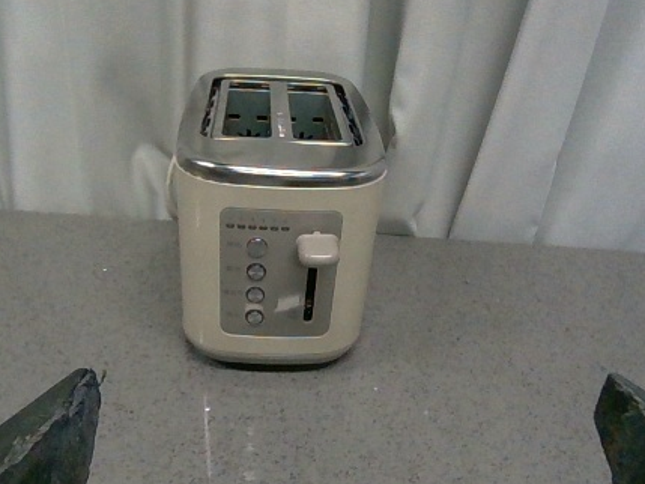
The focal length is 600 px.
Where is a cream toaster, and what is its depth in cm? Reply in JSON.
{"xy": [278, 167], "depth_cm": 39.8}
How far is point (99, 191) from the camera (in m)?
0.697
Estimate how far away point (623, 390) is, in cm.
9.2
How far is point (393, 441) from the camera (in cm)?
44.7
